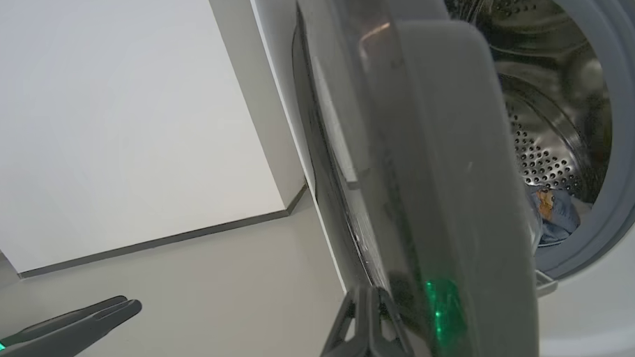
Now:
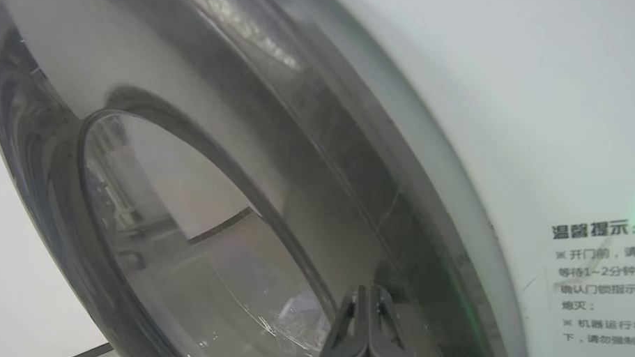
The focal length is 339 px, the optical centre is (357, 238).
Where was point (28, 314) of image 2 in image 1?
[183, 175]
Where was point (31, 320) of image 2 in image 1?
[184, 180]
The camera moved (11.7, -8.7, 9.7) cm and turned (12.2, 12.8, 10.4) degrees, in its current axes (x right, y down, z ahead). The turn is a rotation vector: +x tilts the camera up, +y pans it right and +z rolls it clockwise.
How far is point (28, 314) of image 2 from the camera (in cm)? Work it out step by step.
Same point in image 1: (183, 175)
Lens distortion: too large to triangulate
Estimated depth ≈ 118.5 cm
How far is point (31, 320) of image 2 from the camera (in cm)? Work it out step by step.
Same point in image 1: (184, 180)
Lens distortion: too large to triangulate
Estimated depth ≈ 119.4 cm
